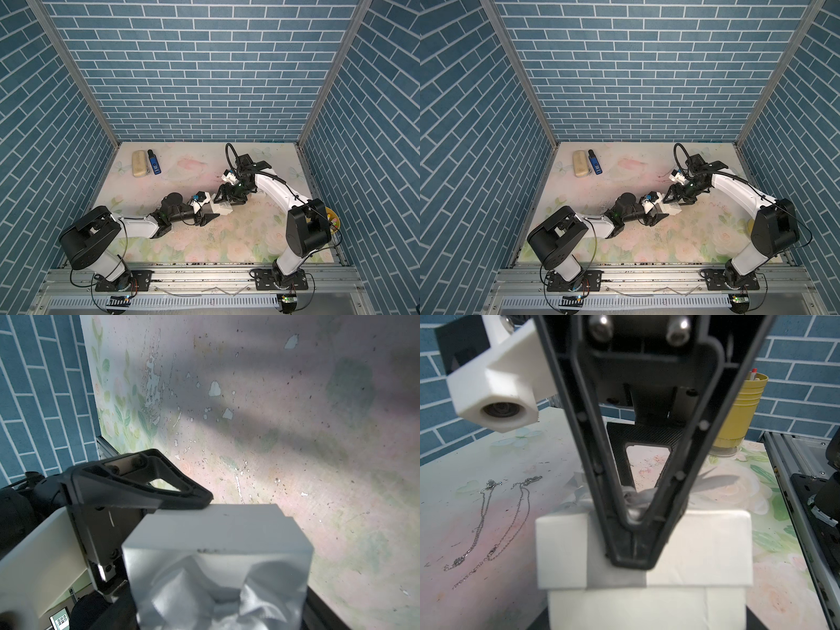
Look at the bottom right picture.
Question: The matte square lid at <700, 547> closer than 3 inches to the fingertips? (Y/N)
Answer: Y

